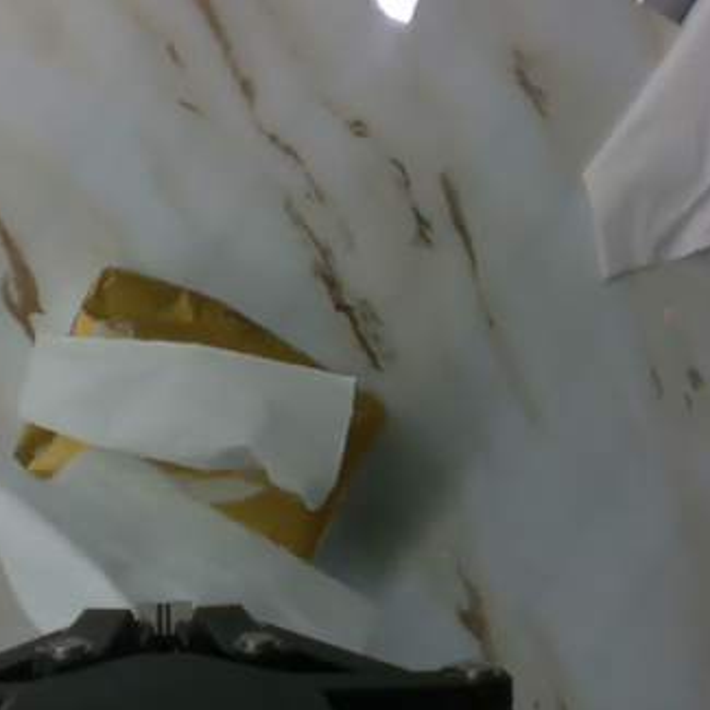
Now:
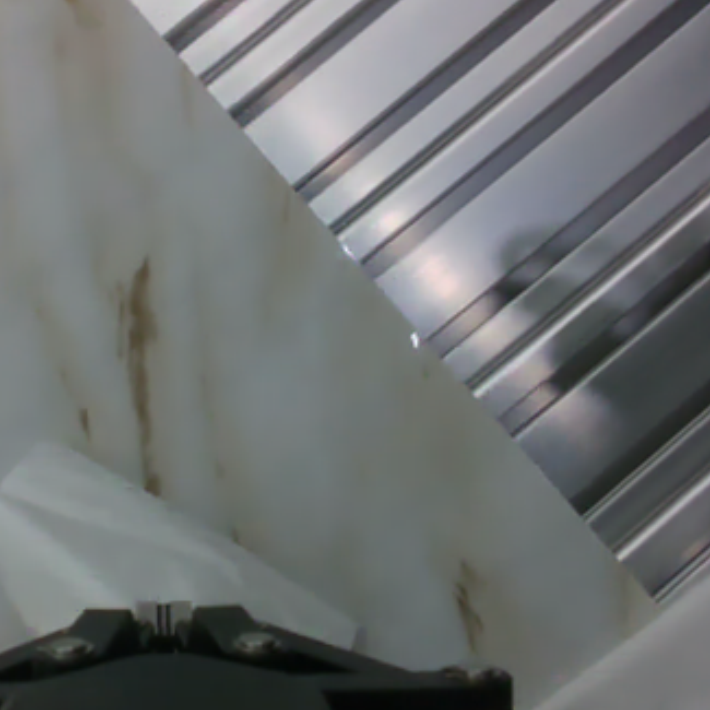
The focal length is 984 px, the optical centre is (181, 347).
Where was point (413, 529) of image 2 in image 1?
[471, 43]
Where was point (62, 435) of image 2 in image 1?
[164, 73]
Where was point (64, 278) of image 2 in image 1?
out of view
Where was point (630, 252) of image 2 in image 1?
out of view
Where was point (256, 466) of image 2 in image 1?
[327, 40]
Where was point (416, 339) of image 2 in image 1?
out of view
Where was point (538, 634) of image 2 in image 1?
[596, 89]
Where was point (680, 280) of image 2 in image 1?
out of view
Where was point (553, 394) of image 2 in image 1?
out of view
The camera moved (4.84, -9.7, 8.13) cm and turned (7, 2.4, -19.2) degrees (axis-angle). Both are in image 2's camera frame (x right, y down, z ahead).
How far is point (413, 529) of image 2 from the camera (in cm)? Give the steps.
Match in image 1: (471, 43)
Lens distortion: small
Without the rotation = (471, 43) rotated by (-7, -2.4, 19.2) degrees = (482, 272)
Disparity in y = 272 - 529 = -257 px
Pixels from centre = 272 - 347 = -75 px
Depth = (focal length * move down - pixels from centre * move ahead) / disparity = (984 * (-9.7) - (-75) * 8.13) / (-257) = (-9544.8 - (-609.75)) / (-257) = -8935.05 / (-257) = 34.8 cm
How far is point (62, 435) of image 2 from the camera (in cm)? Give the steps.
Match in image 1: (164, 73)
Lens distortion: small
Without the rotation = (164, 73) rotated by (-7, -2.4, 19.2) degrees = (194, 199)
Disparity in y = 199 - 435 = -236 px
Pixels from centre = 199 - 347 = -148 px
Depth = (focal length * move down - pixels from centre * move ahead) / disparity = (984 * (-9.7) - (-148) * 8.13) / (-236) = (-9544.8 - (-1203.24)) / (-236) = -8341.56 / (-236) = 35.3 cm
